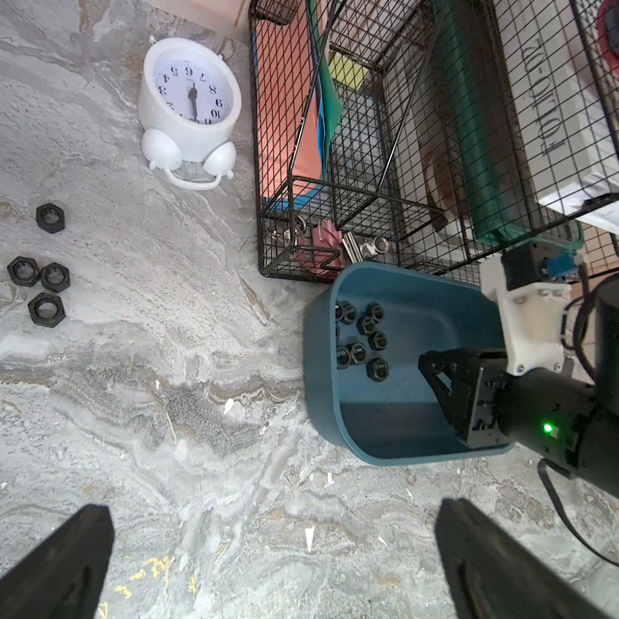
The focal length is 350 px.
Suppose the picture is shown in a mirror. Does the white alarm clock then appear on the left?
No.
For a grab at the centre of this view, which way would the grab be too far relative to the white alarm clock, right or left?
Right.
